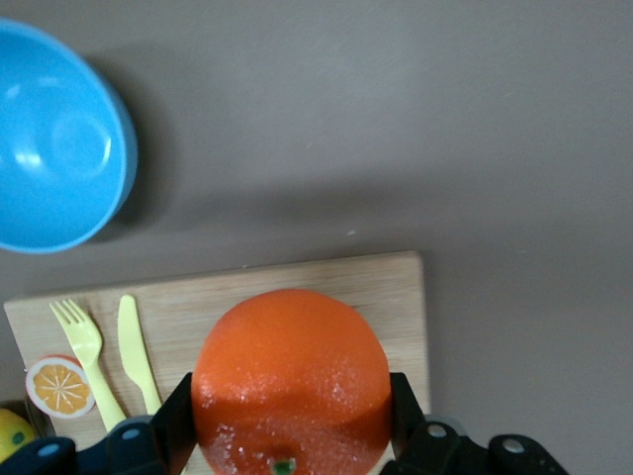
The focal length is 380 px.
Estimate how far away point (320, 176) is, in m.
0.286
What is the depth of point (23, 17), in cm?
26.0
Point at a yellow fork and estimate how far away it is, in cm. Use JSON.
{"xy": [82, 333], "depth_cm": 30.2}
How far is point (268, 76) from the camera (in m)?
0.269
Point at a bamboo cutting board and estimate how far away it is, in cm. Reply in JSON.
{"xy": [179, 309], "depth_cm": 30.2}
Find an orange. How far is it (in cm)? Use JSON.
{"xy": [291, 390], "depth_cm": 11.4}
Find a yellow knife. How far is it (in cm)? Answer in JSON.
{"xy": [133, 351], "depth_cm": 30.9}
